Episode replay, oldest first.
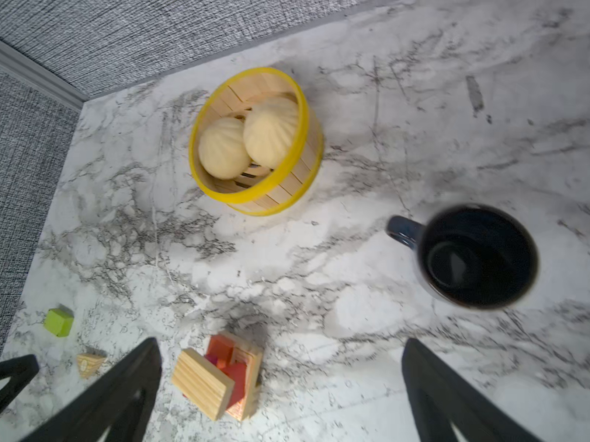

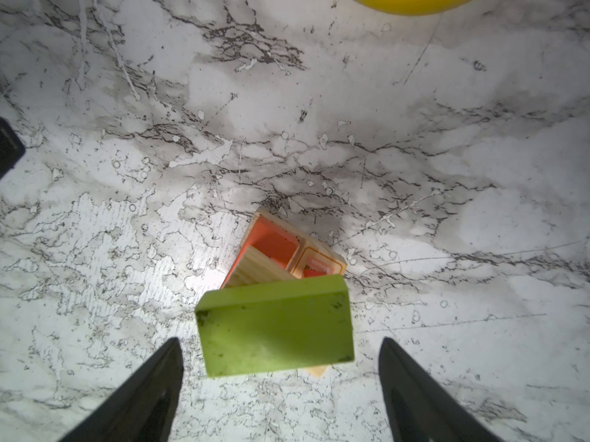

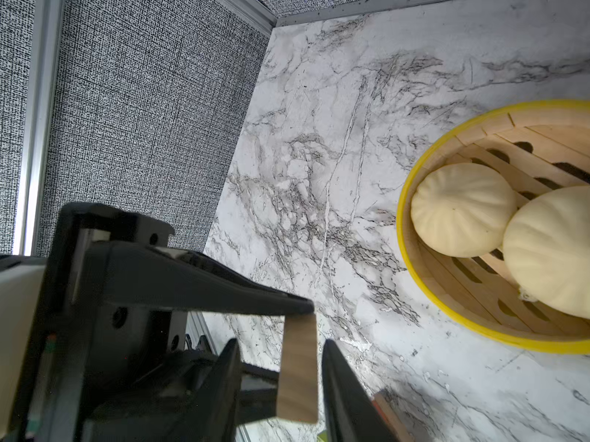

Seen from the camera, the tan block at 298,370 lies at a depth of 9 centimeters.
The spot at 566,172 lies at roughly 19 centimeters from the camera.
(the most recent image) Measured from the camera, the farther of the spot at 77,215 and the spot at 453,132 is the spot at 453,132.
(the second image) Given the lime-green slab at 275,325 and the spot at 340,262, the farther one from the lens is the spot at 340,262.
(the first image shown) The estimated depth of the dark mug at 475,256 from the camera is 22 centimeters.
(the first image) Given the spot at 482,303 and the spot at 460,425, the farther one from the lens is the spot at 482,303.
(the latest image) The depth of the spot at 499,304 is 21 centimeters.
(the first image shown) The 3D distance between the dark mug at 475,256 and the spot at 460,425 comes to 19 centimeters.
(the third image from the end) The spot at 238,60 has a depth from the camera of 41 centimeters.
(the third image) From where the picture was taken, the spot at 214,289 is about 9 centimeters away.
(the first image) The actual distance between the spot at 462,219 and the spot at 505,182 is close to 9 centimeters.
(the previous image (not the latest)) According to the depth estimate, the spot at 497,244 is 19 centimeters from the camera.
